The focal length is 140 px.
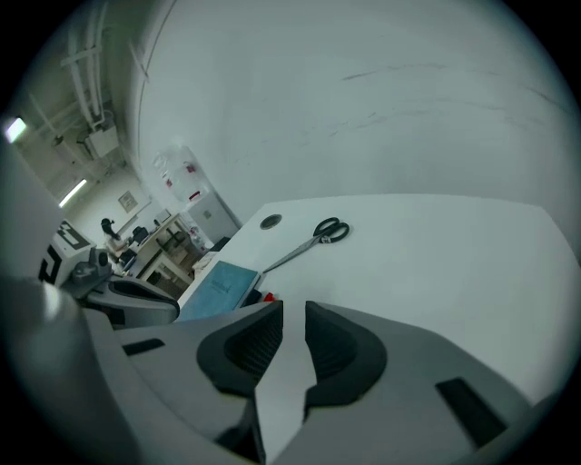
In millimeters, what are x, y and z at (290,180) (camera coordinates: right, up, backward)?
(-7, 254, -638)

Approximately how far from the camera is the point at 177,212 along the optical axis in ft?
7.745

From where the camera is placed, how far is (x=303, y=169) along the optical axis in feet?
1.861

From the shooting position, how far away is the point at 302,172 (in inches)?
22.76

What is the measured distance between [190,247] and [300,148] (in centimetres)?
362.0

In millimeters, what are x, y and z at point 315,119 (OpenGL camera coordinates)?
(82, 404, -404)

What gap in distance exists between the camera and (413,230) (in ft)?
0.617

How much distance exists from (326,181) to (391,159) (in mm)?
264

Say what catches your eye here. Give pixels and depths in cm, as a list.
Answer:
- scissors [313, 239]: 25.7 cm

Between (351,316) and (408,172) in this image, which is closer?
(351,316)

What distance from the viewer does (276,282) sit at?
0.220 m

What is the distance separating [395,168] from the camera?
37.9 centimetres

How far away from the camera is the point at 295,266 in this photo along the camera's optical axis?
233 mm

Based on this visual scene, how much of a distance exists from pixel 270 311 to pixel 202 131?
106.6 cm

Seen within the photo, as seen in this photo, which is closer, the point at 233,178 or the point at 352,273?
the point at 352,273

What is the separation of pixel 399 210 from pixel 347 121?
13.76 inches

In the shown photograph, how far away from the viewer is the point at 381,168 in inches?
15.95
